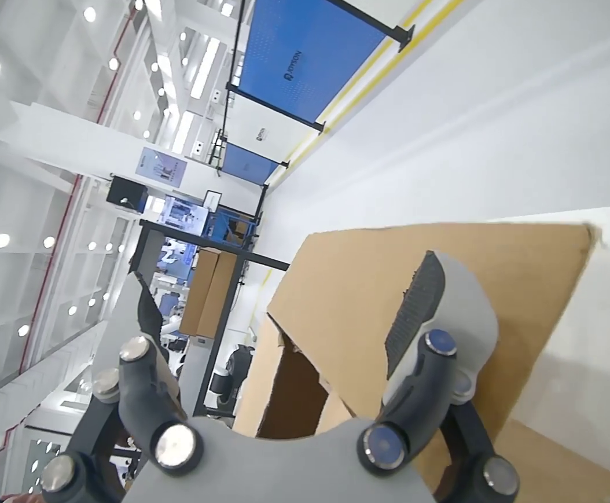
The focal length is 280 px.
Q1. Give the depth of the point at [15, 124] relative to the camera.
A1. around 2.88 metres

Q2. Give the depth of the point at [354, 37] relative to the camera.
A2. around 2.03 metres

Q3. Give the depth of the point at [405, 140] relative to the camera.
A3. around 1.61 metres

Q4. Give the depth of the point at [490, 70] relative to the camera.
A4. around 1.16 metres

Q5. Give the depth of the point at [450, 388] relative to the camera.
A5. around 0.07 metres

Q6. Give the depth of the point at [587, 186] relative to the camera.
A6. around 0.72 metres

